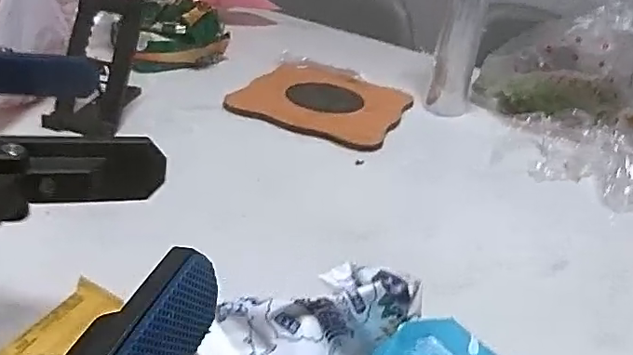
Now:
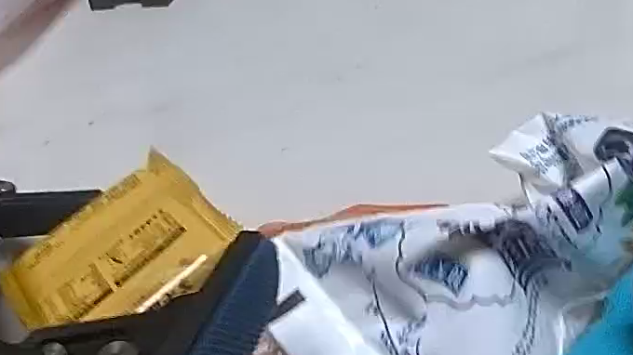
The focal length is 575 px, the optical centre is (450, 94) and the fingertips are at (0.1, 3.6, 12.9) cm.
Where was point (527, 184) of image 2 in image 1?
[336, 296]
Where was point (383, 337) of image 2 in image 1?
out of view
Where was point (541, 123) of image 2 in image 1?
[348, 266]
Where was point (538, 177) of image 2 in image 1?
[341, 288]
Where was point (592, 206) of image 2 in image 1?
[365, 302]
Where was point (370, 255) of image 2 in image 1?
[252, 309]
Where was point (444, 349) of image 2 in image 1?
out of view
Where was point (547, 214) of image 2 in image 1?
[342, 299]
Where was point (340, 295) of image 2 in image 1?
[230, 332]
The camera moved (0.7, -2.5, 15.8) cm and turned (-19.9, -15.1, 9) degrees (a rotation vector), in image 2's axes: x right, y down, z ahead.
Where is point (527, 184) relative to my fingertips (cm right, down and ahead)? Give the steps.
Same point in image 1: (336, 296)
Lens distortion: too large to triangulate
Estimated depth ≈ 18.2 cm
Right of the camera = (x - centre x) * depth / focal length = (527 - 450) * 18.2 / 575 = 2.4 cm
Down from the camera = (y - centre y) * depth / focal length = (184 - 94) * 18.2 / 575 = 2.8 cm
From the fingertips = (right, down, depth) - fingertips = (2.4, 2.8, 18.2) - (0.1, 3.6, 12.9) = (2.3, -0.8, 5.3) cm
Between the fingers? no
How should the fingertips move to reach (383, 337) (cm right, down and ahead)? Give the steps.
Same point in image 1: out of view, so can't triangulate
Estimated depth ≈ 14.9 cm
Right of the camera ≈ -1.9 cm
Down from the camera ≈ 6.8 cm
From the fingertips = (right, down, depth) - fingertips = (-1.9, 6.8, 14.9) - (0.1, 3.6, 12.9) = (-2.0, 3.2, 2.0) cm
Between the fingers? no
